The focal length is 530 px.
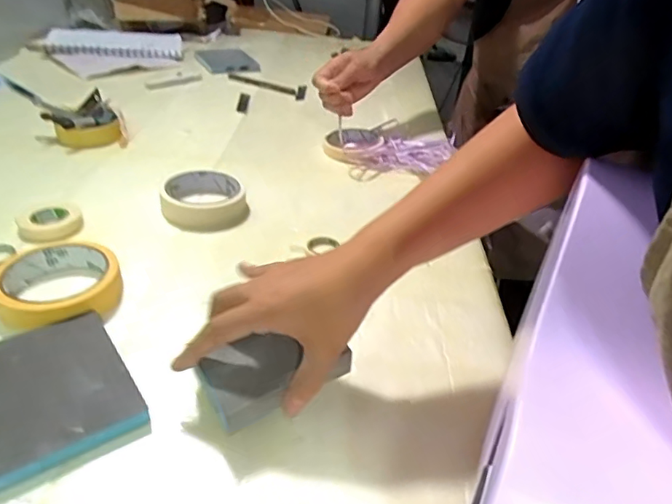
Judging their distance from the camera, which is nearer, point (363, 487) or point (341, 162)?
point (363, 487)

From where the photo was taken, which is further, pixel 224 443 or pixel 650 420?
pixel 224 443

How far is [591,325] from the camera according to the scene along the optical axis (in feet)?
0.78

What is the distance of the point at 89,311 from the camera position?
44.5 centimetres

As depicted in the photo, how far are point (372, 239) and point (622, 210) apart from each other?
15.8 centimetres

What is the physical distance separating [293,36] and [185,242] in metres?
0.90

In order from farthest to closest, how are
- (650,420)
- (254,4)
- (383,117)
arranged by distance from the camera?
1. (254,4)
2. (383,117)
3. (650,420)

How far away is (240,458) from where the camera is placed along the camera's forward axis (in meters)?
0.36

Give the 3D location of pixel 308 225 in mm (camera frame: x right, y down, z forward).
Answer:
(-30, -30, 598)

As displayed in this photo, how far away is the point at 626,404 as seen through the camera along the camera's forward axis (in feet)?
0.70

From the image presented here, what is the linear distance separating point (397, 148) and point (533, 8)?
1.084 feet

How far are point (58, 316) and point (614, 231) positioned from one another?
1.325 ft

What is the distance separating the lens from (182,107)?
86.9cm

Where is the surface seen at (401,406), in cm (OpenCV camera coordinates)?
(5.0, 11.7, 39.9)

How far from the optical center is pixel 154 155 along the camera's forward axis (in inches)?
28.51

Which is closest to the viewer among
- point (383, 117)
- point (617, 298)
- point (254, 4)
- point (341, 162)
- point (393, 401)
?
point (617, 298)

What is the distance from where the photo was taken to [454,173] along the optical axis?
37.2 centimetres

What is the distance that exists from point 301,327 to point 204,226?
0.28 metres

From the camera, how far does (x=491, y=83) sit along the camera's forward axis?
0.96 m

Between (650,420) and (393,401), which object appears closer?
(650,420)

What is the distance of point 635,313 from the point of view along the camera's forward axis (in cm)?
23.7

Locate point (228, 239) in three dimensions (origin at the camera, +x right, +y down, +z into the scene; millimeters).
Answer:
(-111, -13, 565)

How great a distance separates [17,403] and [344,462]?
221 millimetres
